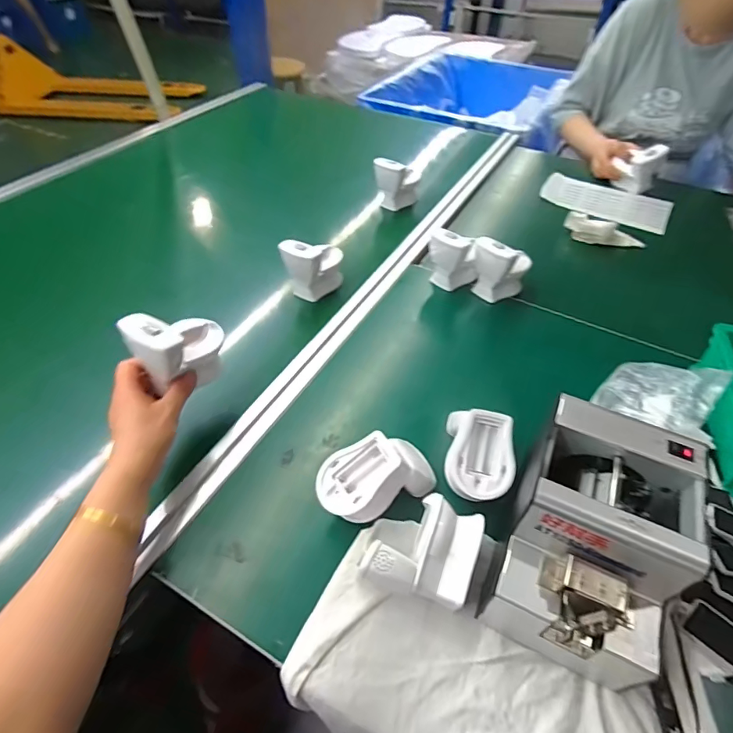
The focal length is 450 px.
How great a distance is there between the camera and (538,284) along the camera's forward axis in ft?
2.921

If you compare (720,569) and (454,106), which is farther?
(454,106)

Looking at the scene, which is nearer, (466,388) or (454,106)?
(466,388)

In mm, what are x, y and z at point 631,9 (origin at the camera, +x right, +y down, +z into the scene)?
(570, -768, 966)

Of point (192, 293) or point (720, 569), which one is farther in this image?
point (192, 293)

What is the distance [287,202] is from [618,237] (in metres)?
1.787

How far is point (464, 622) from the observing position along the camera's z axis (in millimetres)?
411

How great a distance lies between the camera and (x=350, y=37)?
2.352 metres

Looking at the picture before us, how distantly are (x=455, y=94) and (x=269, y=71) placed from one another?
0.739 m

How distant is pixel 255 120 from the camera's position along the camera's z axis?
188.5 cm

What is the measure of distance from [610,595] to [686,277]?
2.279 ft

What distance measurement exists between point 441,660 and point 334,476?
188 mm

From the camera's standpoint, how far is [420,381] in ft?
2.249

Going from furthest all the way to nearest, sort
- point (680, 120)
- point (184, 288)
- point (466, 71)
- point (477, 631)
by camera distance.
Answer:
point (466, 71) → point (184, 288) → point (680, 120) → point (477, 631)

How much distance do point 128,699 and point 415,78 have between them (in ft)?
6.004

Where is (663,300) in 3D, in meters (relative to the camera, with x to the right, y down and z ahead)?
(0.545, -0.121, 0.823)

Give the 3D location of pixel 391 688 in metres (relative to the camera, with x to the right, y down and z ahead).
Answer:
(0.022, 0.273, 0.382)

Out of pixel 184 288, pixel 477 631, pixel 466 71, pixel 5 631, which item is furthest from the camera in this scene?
pixel 466 71

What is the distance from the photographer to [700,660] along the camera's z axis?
396 mm

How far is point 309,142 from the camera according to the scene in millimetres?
2046

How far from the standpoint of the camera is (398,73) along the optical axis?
4.950 ft

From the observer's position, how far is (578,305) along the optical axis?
0.874 meters

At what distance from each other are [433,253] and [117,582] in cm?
58.4
